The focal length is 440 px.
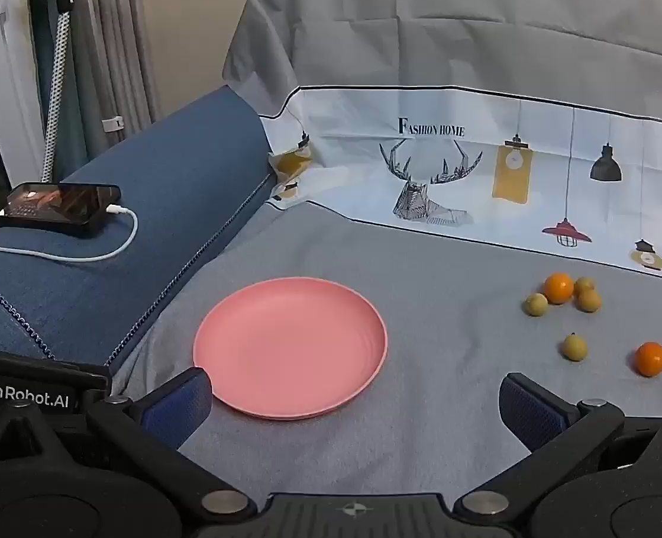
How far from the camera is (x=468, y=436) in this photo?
0.37 metres

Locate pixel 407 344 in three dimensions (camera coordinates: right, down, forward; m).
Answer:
(0.082, 0.082, 0.470)

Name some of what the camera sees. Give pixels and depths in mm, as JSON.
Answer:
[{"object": "pink plate", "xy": [289, 347], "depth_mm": 467}, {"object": "sofa seat", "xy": [420, 441], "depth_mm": 370}]

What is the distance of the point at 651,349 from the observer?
0.39 m

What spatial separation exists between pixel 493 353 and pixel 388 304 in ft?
0.46

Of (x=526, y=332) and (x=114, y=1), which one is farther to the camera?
(x=114, y=1)

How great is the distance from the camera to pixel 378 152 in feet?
2.58

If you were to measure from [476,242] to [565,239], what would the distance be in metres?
0.15

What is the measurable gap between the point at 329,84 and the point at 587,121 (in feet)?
1.50

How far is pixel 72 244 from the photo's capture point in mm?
390

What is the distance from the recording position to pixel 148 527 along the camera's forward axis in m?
0.05

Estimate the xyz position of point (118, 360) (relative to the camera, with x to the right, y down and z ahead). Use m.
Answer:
(-0.224, 0.095, 0.423)

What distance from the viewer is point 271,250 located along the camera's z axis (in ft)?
1.98

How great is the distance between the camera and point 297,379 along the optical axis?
16.98 inches

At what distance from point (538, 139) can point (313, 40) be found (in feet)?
1.41

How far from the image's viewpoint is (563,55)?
611 mm

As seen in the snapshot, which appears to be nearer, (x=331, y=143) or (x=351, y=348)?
(x=351, y=348)
